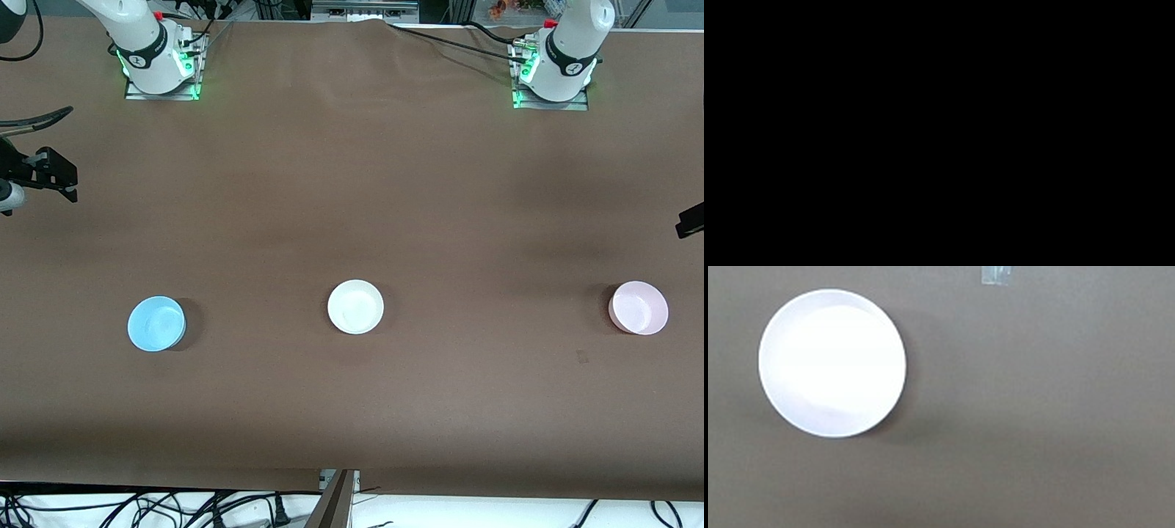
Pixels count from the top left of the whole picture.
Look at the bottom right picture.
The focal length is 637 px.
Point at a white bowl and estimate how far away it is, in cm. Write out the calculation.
Location: (833, 363)
Opposite edges: (757, 364), (905, 364)
Apparent size = 905 − 757 = 148 px
Real size ≈ 12.4 cm
Depth = focal length × real size ÷ apparent size = 637 × 12.4 ÷ 148 = 53.4 cm
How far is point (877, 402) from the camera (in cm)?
54.5
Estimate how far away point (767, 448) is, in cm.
57.7
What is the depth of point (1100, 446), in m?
0.568
